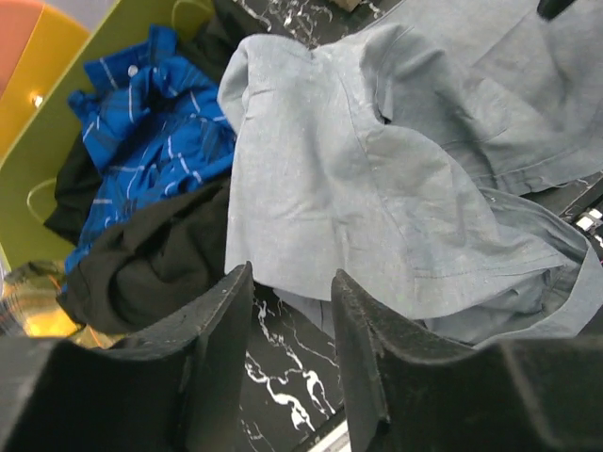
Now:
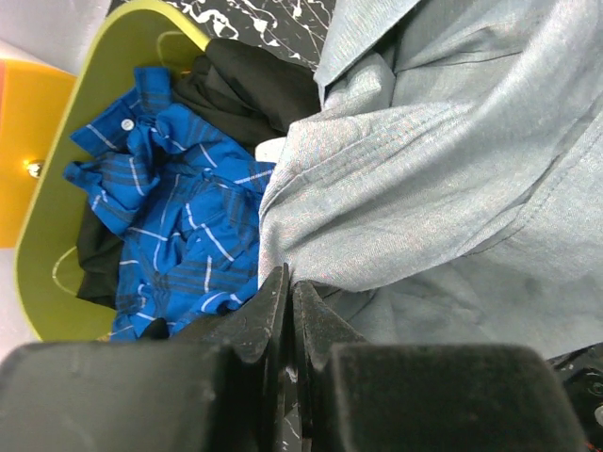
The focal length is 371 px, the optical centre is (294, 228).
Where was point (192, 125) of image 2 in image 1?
[188, 72]
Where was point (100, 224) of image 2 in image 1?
[86, 157]
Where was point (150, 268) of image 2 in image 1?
[122, 199]
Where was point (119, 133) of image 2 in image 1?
[124, 76]
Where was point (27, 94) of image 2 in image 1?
[53, 37]
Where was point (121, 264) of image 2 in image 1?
[94, 202]
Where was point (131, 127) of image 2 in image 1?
[135, 73]
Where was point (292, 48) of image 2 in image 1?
hidden
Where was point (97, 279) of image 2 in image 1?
[68, 213]
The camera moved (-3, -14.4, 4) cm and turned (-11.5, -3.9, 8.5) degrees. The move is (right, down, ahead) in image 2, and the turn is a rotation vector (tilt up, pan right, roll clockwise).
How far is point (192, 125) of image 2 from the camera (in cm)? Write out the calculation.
Match in image 1: (188, 72)
Lens distortion: small
Without the rotation = (188, 72) rotated by (11.5, 3.9, -8.5) degrees = (175, -2)
Shift in y = -2 - 125 = -127 px
Pixels from centre = -2 - 228 = -230 px
Depth = (focal length · move down - pixels from centre · move ahead) / shift = (371 · (-14.4) - (-230) · 4) / (-127) = (-5342.4 - (-920)) / (-127) = -4422.4 / (-127) = 34.8 cm
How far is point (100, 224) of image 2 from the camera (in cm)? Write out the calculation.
Match in image 1: (86, 157)
Lens distortion: small
Without the rotation = (86, 157) rotated by (11.5, 3.9, -8.5) degrees = (95, 111)
Shift in y = 111 - 224 = -113 px
Pixels from centre = 111 - 228 = -117 px
Depth = (focal length · move down - pixels from centre · move ahead) / shift = (371 · (-14.4) - (-117) · 4) / (-113) = (-5342.4 - (-468)) / (-113) = -4874.4 / (-113) = 43.1 cm
